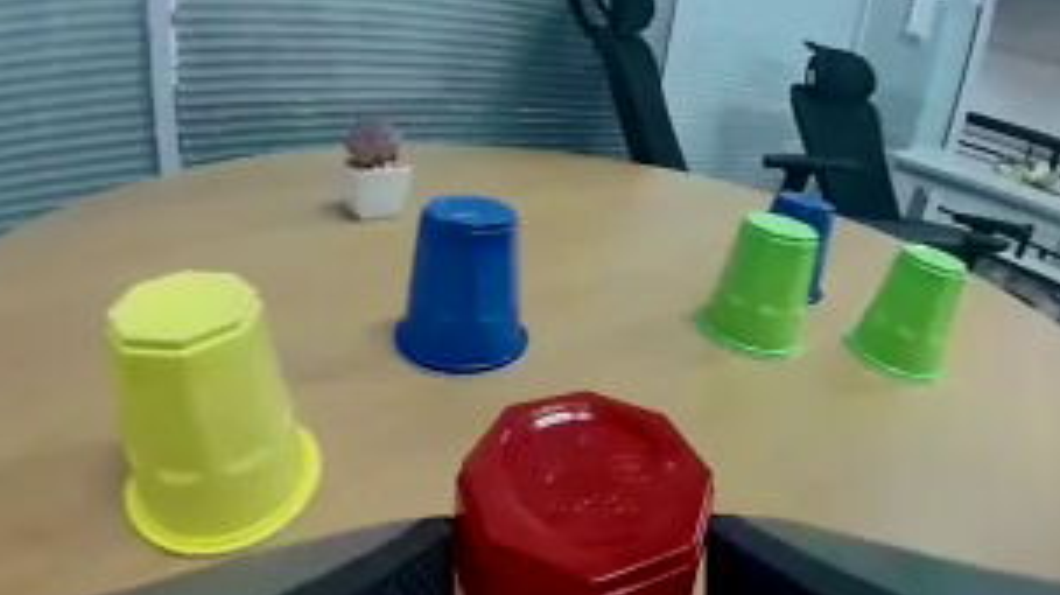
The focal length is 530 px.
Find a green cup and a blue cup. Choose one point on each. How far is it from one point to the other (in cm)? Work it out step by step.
Green cup: pixel (764, 281), depth ~ 31.3 cm
Blue cup: pixel (463, 288), depth ~ 25.3 cm
Offset in the image plane ~ 16.9 cm
Depth offset = 31.3 - 25.3 = 6.0 cm
Straight-line distance = sqrt(offset in the image plane**2 + depth offset**2) = sqrt(16.9**2 + 6.0**2) = 17.9 cm
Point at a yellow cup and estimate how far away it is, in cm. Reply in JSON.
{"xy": [201, 407], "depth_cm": 13.4}
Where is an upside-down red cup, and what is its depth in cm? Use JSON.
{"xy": [575, 579], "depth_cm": 7.5}
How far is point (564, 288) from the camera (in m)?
0.371
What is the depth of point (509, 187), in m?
0.588
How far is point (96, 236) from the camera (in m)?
0.334
